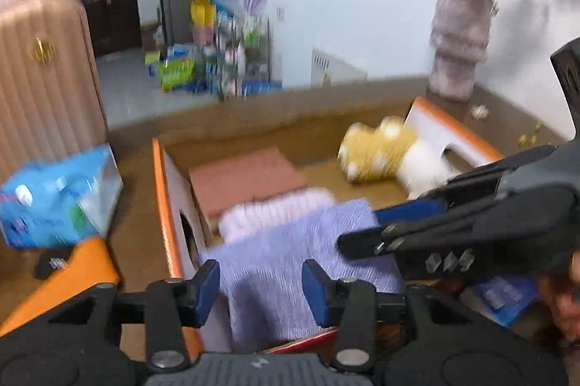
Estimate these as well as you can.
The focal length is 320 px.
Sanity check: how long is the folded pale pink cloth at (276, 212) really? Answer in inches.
3.9 in
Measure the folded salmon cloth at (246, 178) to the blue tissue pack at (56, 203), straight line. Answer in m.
0.194 m
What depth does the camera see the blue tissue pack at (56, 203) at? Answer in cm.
26.2 cm
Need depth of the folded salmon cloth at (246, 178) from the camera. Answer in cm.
31.0 cm
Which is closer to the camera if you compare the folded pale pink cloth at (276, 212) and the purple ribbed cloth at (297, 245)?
the purple ribbed cloth
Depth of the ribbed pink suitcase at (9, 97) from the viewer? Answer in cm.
26.7 cm
